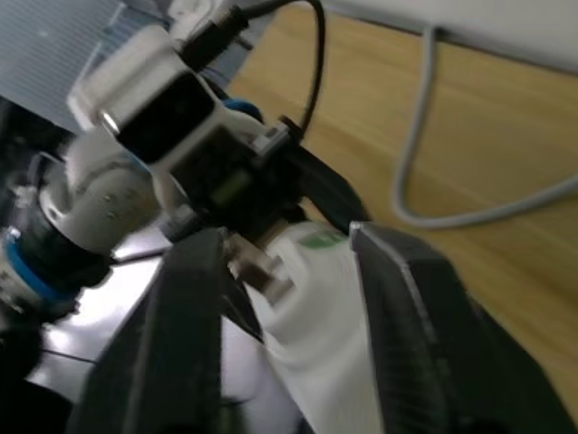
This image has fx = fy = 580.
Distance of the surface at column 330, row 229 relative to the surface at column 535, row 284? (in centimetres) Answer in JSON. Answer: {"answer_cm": 19}
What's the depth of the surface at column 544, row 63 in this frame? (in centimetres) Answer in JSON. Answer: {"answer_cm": 42}
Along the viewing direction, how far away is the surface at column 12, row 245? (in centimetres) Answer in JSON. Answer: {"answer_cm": 34}
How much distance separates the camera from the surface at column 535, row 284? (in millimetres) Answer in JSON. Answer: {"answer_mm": 347}
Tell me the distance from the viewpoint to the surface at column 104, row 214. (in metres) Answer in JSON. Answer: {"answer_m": 0.32}
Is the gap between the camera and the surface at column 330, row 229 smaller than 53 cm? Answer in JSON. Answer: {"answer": true}
